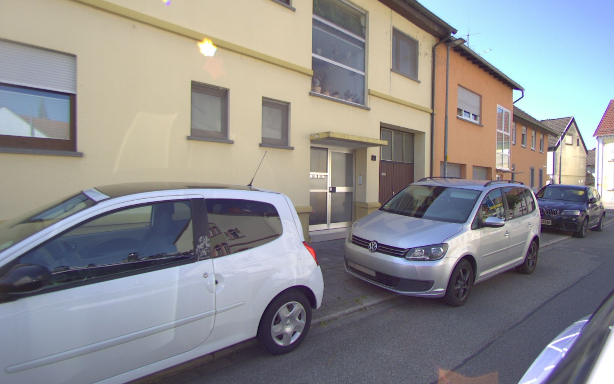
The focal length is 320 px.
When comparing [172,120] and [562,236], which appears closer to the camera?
[172,120]

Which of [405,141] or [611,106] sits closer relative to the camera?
[405,141]

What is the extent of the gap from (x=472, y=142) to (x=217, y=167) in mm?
11821

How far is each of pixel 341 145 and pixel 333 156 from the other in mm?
1290

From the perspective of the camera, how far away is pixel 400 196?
5636 mm

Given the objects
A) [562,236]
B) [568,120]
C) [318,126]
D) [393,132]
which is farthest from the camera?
[568,120]

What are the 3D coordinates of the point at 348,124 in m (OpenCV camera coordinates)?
(1.21, -1.63, 8.42)

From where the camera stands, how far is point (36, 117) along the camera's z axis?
14.8 ft

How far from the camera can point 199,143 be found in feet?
19.1

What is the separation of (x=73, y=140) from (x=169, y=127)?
1371mm

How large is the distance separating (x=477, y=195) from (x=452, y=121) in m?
8.59

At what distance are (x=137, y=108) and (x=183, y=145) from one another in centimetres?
91

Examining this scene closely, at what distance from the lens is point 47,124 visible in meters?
4.56

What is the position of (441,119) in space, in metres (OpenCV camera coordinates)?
(5.17, -2.47, 11.83)

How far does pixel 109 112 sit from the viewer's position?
489 cm

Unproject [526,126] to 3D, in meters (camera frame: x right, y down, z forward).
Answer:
(15.66, -4.15, 22.21)

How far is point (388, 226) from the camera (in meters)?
4.46

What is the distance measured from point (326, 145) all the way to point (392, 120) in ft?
8.70

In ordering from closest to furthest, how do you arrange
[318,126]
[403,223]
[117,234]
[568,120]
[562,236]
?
[117,234], [403,223], [318,126], [562,236], [568,120]

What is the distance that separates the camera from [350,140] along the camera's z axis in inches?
310

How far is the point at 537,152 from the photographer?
24010mm

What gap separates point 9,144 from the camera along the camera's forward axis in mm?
4239

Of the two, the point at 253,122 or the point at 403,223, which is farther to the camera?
the point at 253,122
